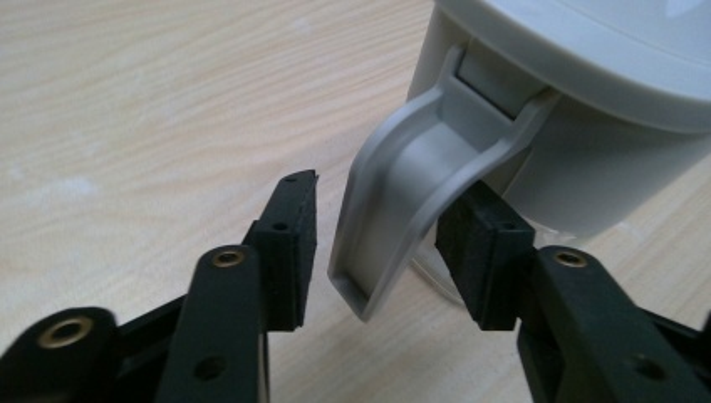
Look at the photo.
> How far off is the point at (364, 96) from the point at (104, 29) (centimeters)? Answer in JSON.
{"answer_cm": 17.2}
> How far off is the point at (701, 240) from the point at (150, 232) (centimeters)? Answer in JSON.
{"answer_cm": 26.8}
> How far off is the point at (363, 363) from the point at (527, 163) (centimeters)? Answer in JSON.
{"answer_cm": 9.2}
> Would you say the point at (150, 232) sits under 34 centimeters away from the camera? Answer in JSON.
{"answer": true}
